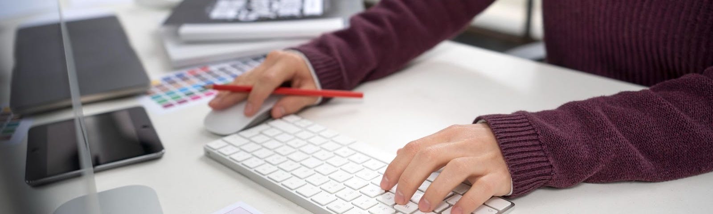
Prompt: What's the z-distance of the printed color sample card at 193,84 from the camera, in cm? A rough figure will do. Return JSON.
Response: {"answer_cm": 123}

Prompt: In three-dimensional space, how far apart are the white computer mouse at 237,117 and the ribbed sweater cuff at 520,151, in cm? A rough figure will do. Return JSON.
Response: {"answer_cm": 33}

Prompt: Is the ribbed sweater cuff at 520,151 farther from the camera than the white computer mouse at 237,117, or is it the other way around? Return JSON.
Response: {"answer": "white computer mouse"}

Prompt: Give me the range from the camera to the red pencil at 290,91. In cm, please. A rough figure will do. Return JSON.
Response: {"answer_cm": 110}

